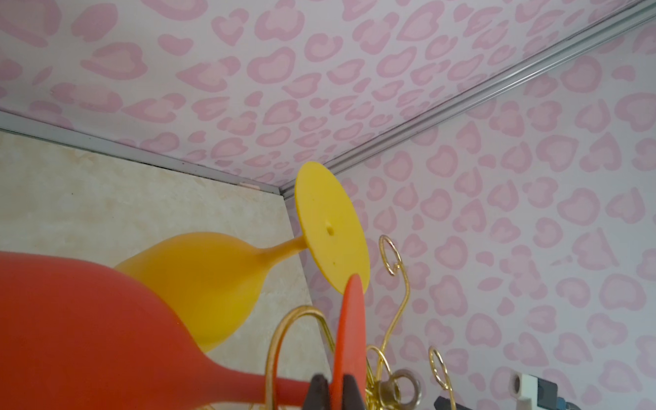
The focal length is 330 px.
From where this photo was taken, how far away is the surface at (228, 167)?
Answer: It's about 27.9 inches away.
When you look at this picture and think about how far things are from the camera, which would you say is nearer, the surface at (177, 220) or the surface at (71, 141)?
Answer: The surface at (71, 141) is nearer.
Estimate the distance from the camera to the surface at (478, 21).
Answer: Approximately 21.3 inches.
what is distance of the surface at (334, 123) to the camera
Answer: I'd estimate 27.1 inches.
